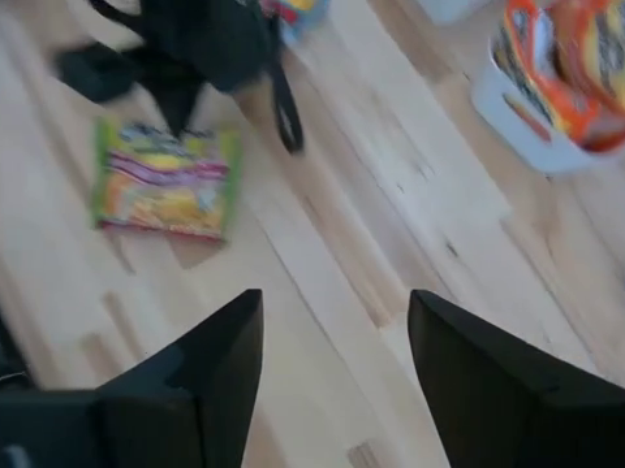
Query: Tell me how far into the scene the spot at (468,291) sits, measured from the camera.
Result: around 405 millimetres
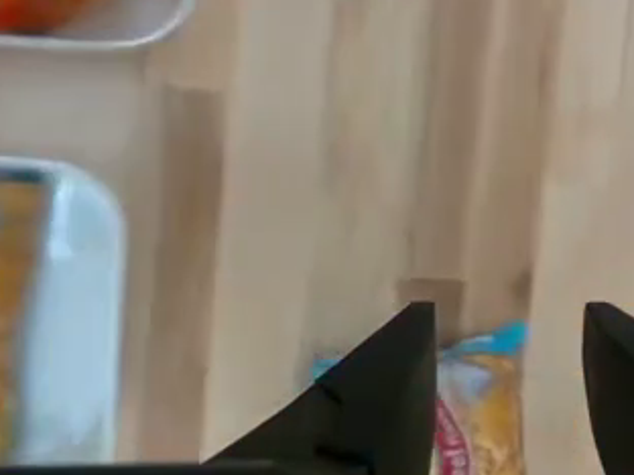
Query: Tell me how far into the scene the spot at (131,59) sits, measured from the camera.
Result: around 314 millimetres
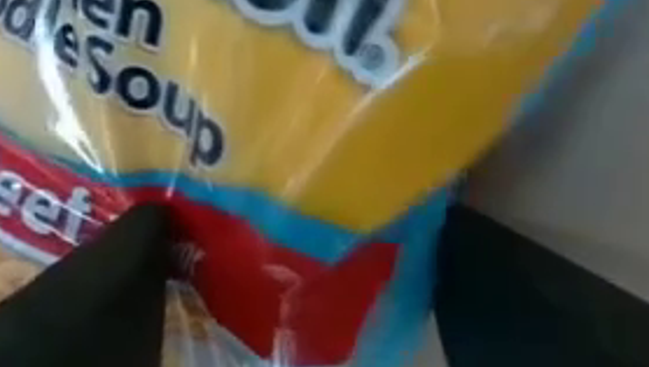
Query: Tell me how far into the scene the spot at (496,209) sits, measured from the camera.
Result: around 106 millimetres
